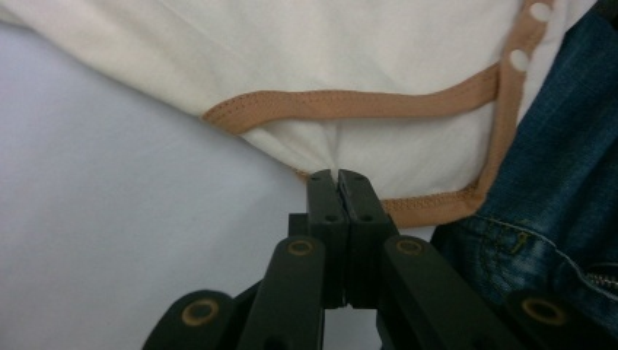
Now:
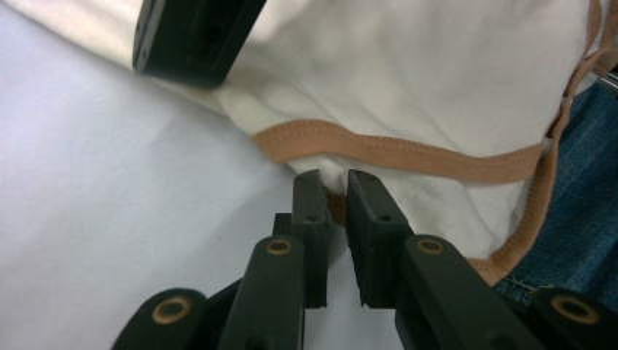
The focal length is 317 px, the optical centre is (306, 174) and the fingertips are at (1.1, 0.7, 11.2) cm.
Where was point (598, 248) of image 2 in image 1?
[572, 179]
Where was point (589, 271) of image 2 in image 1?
[563, 202]
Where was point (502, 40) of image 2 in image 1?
out of view
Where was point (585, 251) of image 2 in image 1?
[559, 183]
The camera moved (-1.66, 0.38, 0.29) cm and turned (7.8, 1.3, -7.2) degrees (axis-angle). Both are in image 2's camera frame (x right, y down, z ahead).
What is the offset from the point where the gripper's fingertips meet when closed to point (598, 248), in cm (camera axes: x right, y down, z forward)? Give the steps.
Same point in image 1: (572, 179)
Lens distortion: small
With the camera's turn undone = (572, 179) rotated by (-7.8, -1.3, 7.2) degrees = (559, 255)
Disparity in x = 559 - 598 = -39 px
Pixels from centre = 559 - 306 = 253 px
Depth = (focal length * move right - pixels from centre * move ahead) / disparity = (317 * (-1.66) - 253 * 0.29) / (-39) = (-526.22 - 73.37) / (-39) = -599.59 / (-39) = 15.4 cm
Right of the camera = (x - centre x) * depth / focal length = (598 - 306) * 15.4 / 317 = 14.2 cm
Down from the camera = (y - centre y) * depth / focal length = (248 - 174) * 15.4 / 317 = 3.6 cm
Offset = (right, down, depth) - fingertips = (14.2, 3.6, 15.4) - (1.1, 0.7, 11.2) = (13.1, 2.9, 4.2) cm
Between the fingers? no
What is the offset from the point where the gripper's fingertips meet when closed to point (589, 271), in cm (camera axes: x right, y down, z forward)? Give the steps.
Same point in image 1: (563, 202)
Lens distortion: small
With the camera's turn undone = (563, 202) rotated by (-7.8, -1.3, 7.2) degrees = (550, 278)
Disparity in x = 550 - 589 = -39 px
Pixels from centre = 550 - 306 = 244 px
Depth = (focal length * move right - pixels from centre * move ahead) / disparity = (317 * (-1.66) - 244 * 0.29) / (-39) = (-526.22 - 70.76) / (-39) = -596.98 / (-39) = 15.3 cm
Right of the camera = (x - centre x) * depth / focal length = (589 - 306) * 15.3 / 317 = 13.7 cm
Down from the camera = (y - centre y) * depth / focal length = (271 - 174) * 15.3 / 317 = 4.7 cm
Offset = (right, down, depth) - fingertips = (13.7, 4.7, 15.3) - (1.1, 0.7, 11.2) = (12.6, 4.0, 4.1) cm
Between the fingers? no
